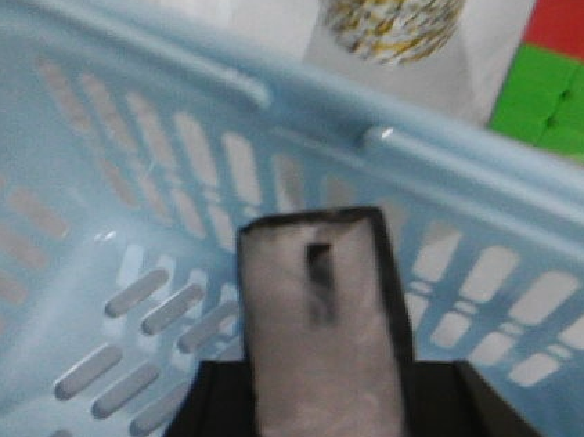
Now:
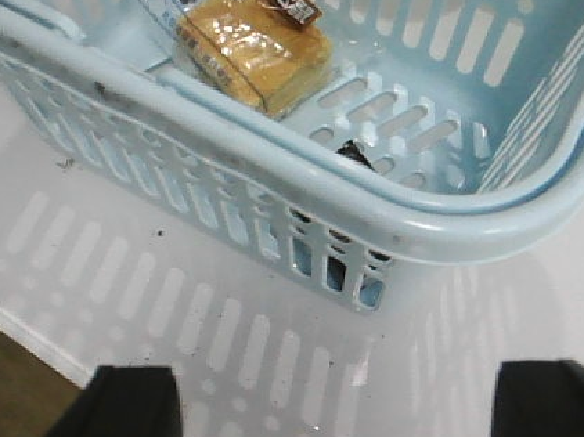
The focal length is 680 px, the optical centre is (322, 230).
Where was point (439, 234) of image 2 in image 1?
out of view
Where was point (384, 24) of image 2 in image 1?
hidden
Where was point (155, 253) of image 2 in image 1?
out of view
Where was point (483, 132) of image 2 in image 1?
hidden
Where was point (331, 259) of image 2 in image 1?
out of view
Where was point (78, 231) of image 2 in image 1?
out of view
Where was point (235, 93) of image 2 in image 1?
out of view
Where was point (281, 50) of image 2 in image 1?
hidden
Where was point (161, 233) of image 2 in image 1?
out of view
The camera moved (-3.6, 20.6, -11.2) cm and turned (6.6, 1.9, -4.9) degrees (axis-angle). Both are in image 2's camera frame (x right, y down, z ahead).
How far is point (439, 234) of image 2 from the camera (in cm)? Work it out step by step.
In image 1: out of view, so can't triangulate
Depth by eye: about 20.4 cm
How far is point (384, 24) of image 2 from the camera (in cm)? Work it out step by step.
In image 1: hidden, so can't triangulate
Depth by eye: about 43.6 cm
